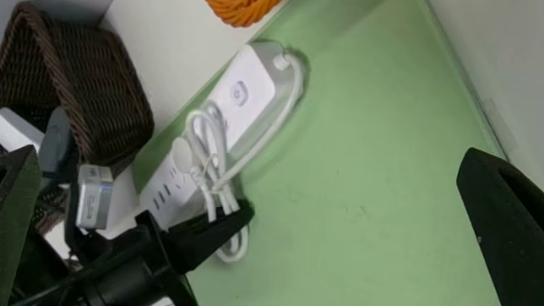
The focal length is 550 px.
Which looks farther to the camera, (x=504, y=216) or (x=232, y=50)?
(x=232, y=50)

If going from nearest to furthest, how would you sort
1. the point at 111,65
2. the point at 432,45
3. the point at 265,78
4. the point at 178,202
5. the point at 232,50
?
the point at 432,45 < the point at 265,78 < the point at 232,50 < the point at 178,202 < the point at 111,65

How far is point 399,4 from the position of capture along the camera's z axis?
1.153 ft

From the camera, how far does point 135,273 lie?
1.378 feet

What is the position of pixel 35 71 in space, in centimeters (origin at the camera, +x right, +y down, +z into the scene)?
(-27.7, -9.6, 61.7)

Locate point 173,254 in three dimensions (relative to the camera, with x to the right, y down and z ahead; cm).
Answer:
(-8.1, 8.3, 43.8)

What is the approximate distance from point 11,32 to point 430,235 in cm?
44.9

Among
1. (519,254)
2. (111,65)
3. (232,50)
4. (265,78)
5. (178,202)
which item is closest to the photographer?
(519,254)

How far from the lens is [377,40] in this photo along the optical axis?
36.5 cm

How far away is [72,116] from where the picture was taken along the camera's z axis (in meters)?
0.486

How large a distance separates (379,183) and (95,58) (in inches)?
12.71

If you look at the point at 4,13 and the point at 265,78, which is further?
the point at 4,13

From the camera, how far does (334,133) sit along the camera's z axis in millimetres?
402

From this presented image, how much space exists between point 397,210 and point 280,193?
4.19 inches

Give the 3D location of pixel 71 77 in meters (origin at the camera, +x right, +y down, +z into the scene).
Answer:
(-0.189, -0.072, 0.502)

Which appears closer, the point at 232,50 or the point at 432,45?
the point at 432,45

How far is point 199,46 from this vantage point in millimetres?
499

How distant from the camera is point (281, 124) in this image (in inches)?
16.76

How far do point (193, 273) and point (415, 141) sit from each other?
0.974 feet

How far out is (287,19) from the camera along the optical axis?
41.4 centimetres

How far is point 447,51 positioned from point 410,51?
0.027 metres

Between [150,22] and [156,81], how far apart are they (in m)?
0.059

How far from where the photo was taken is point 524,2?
0.304 m
